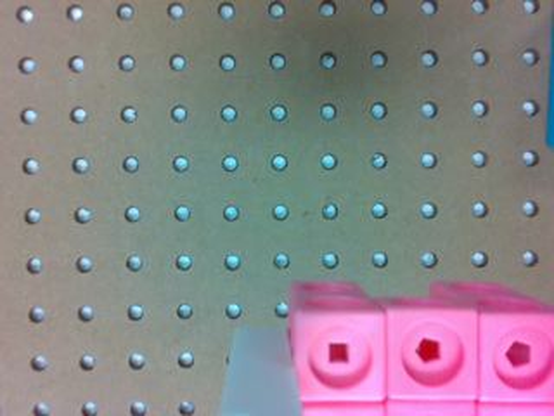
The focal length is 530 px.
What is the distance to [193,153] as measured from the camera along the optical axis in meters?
0.270

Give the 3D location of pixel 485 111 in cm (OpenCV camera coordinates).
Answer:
(10.4, -4.8, 26.9)

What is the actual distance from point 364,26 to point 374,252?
0.372 ft

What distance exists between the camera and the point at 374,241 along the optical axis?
27.2 centimetres

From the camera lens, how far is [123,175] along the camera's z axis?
10.67 inches

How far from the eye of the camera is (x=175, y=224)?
272 mm

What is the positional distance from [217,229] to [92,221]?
64mm

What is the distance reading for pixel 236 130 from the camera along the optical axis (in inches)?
10.60

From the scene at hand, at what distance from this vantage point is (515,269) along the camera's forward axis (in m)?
0.273

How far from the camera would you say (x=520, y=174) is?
0.270 metres

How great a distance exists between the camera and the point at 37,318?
10.82 inches

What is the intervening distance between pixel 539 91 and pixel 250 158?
0.149 m

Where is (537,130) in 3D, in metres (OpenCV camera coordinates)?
(0.130, -0.038, 0.270)

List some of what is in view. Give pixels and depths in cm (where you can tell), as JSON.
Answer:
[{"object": "pegboard", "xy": [173, 174], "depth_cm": 27.1}, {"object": "pink block", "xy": [425, 352]}]

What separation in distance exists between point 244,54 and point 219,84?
0.020 metres
